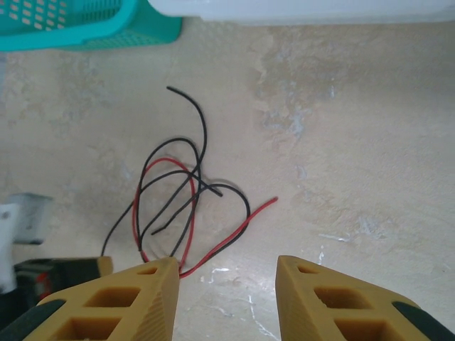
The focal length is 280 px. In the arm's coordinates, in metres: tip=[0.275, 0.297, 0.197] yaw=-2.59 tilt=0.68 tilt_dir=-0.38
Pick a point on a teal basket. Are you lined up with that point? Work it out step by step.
Teal basket: pixel (32, 24)
Going straight down, the gripper lands at: (315, 216)
Gap right in the picture: about -0.347 m
Gap up in the picture: about 0.244 m
Picture right, in the arm's axes = (cos(yaw), sin(yaw)) = (cos(-2.59), sin(-2.59)) = (-0.852, -0.524)
Picture up, in the arm's axes = (-sin(yaw), cos(yaw)) = (0.524, -0.852)
Move = gap right * picture right + gap up * picture up = -0.347 * (-0.852, -0.524) + 0.244 * (0.524, -0.852) = (0.423, -0.026) m
New position = tip + move = (0.275, 0.297) + (0.423, -0.026) = (0.698, 0.271) m
Distance to move = sqrt(0.423^2 + (-0.026)^2) = 0.424 m
Lined up (within 0.02 m)? 0.424 >= 0.02, so no
